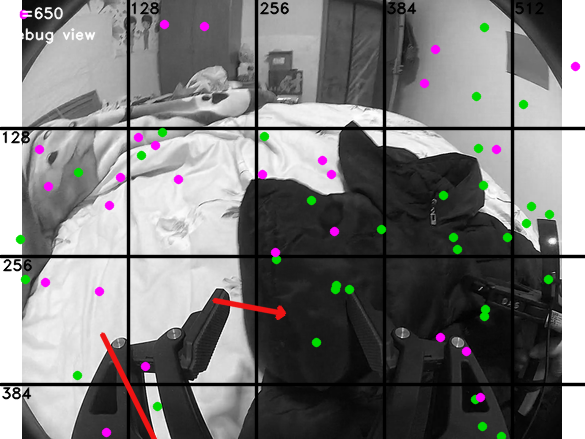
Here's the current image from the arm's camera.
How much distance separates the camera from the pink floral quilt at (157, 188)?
Roughly 40.1 centimetres

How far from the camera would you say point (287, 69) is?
Roughly 180.3 centimetres

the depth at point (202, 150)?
Roughly 46.6 centimetres

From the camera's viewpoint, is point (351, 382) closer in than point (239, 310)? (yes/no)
Yes

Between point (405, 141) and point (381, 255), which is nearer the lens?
Point (381, 255)

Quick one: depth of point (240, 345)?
Roughly 19.2 centimetres

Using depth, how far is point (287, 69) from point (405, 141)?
Roughly 200.5 centimetres

